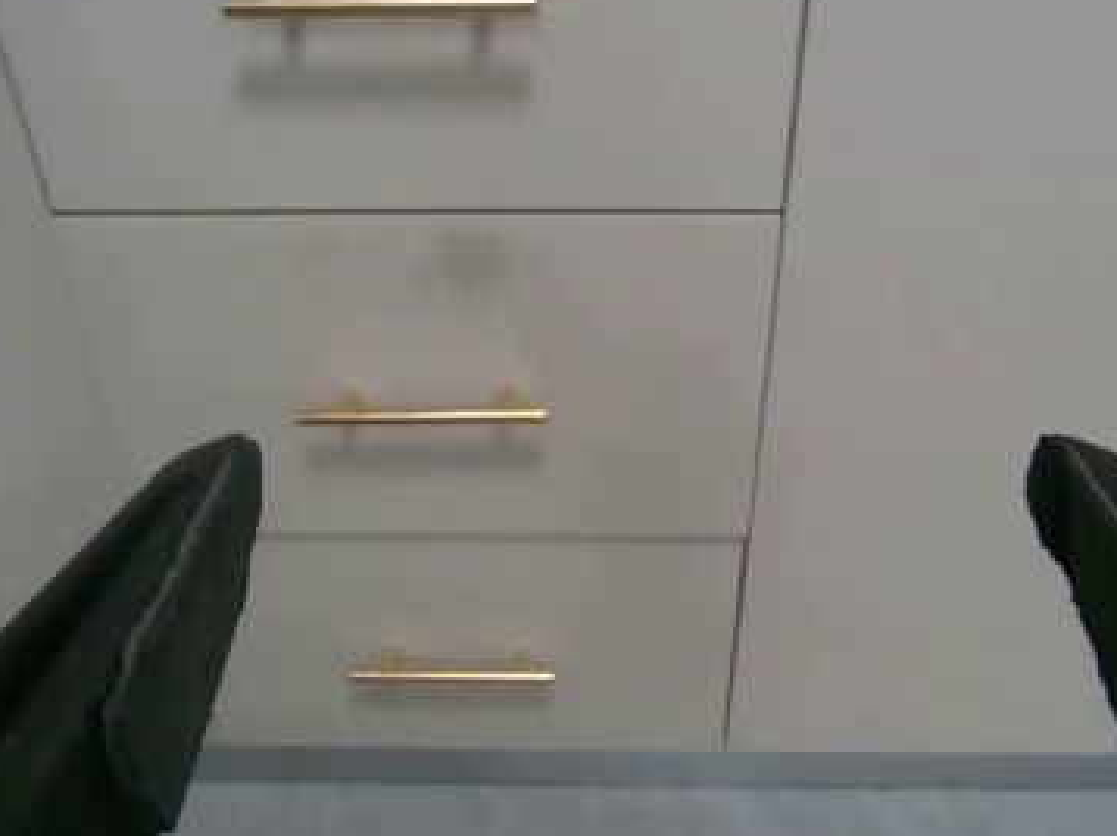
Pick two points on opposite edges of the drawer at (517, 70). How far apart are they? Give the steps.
Physical size: about 40.1 cm
Edges: (14, 70), (794, 70)
Size in the image = 794 - 14 = 780 px
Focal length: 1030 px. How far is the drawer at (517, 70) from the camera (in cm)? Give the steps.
Depth = focal length * physical size / size in the image = 1030 * 40.1 / 780 = 53.0 cm
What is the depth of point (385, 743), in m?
0.860
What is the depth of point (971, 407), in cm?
63.1
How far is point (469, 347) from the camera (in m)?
0.617
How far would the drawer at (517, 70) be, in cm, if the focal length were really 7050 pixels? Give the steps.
Depth = focal length * physical size / size in the image = 7050 * 40.1 / 780 = 362.4 cm
